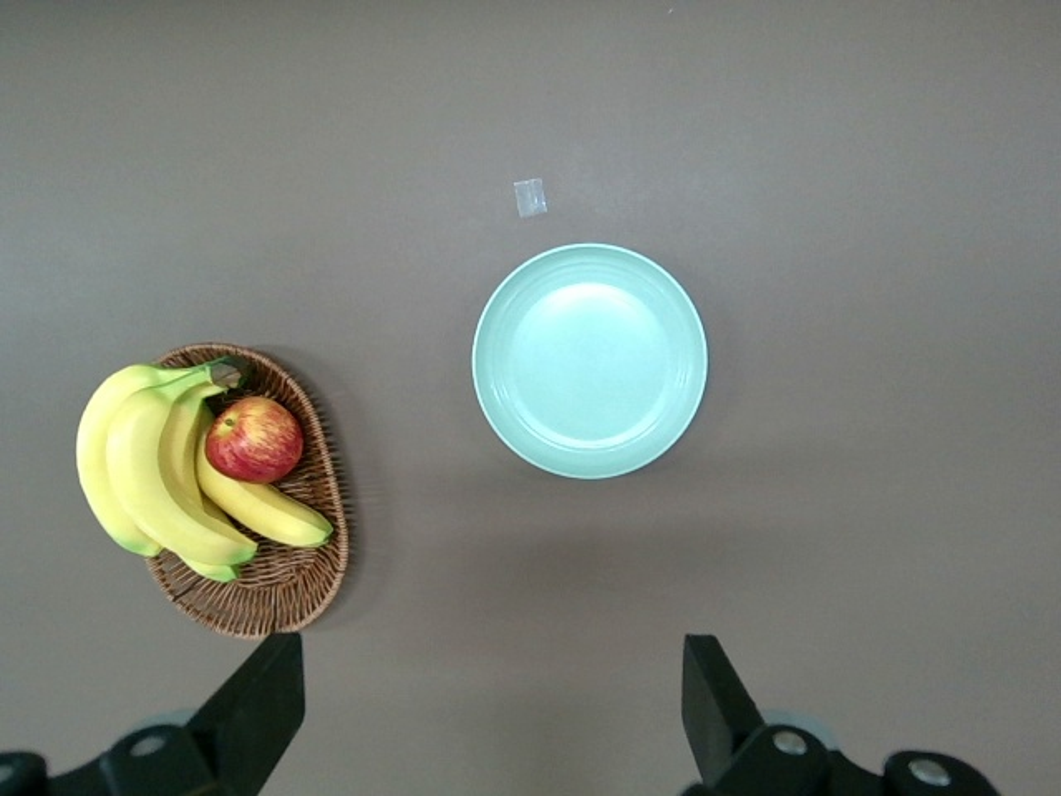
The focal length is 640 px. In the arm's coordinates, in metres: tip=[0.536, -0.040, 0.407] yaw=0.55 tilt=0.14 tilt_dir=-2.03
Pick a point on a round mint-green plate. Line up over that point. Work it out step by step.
Round mint-green plate: at (591, 344)
Spot straight below the gripper: (578, 401)
Error right in the image: about 0.011 m
Error up in the image: about 0.050 m
Image right, in the arm's axes = (cos(yaw), sin(yaw)) = (cos(0.55), sin(0.55)) = (0.853, 0.523)
Image up, in the arm's axes = (-sin(yaw), cos(yaw)) = (-0.523, 0.853)
Move = error right * image right + error up * image up = 0.011 * (0.853, 0.523) + 0.050 * (-0.523, 0.853) = (-0.017, 0.048) m
Target = tip + move = (0.536, -0.040) + (-0.017, 0.048) = (0.519, 0.008) m
Distance to move = sqrt((-0.017)^2 + 0.048^2) = 0.051 m
Lined up already (within 0.02 m)? 0.051 >= 0.02, so no
